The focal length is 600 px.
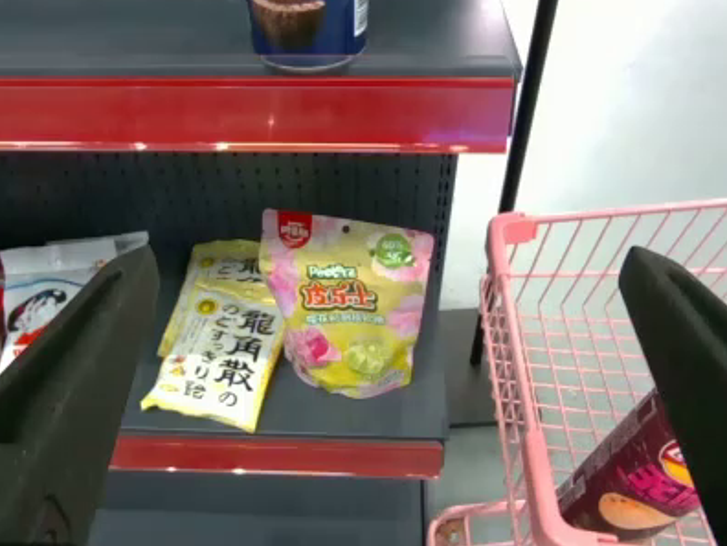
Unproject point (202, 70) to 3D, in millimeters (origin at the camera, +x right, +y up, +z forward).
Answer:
(-90, 112, 334)

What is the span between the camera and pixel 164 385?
65.3 centimetres

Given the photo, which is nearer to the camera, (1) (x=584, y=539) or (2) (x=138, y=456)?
(1) (x=584, y=539)

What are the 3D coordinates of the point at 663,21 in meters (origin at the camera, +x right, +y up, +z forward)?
(1.181, 0.992, 2.444)

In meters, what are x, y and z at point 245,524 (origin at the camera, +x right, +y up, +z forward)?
(-0.194, -0.412, 0.962)

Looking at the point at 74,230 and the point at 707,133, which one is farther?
the point at 707,133

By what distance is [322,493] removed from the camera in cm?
99.6

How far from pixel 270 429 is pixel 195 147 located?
0.384 m

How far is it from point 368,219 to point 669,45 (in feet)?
6.926

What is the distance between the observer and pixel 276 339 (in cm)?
69.7

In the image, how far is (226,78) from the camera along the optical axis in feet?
1.091

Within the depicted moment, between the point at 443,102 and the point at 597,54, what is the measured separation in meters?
2.270

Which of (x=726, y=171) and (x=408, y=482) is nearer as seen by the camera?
(x=408, y=482)

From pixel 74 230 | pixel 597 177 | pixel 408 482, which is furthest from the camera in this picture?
pixel 597 177

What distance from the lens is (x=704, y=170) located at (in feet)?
6.332

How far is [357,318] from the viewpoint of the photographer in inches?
23.97

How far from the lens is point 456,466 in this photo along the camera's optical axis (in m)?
1.140

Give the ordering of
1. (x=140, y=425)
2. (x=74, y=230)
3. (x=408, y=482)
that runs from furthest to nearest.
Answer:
1. (x=408, y=482)
2. (x=74, y=230)
3. (x=140, y=425)

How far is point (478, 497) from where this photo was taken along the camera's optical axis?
1.097 meters

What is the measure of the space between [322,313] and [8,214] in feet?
1.607

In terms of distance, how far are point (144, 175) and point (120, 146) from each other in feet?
1.418

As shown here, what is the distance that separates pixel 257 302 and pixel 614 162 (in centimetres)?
156.4

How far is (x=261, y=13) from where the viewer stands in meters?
0.315
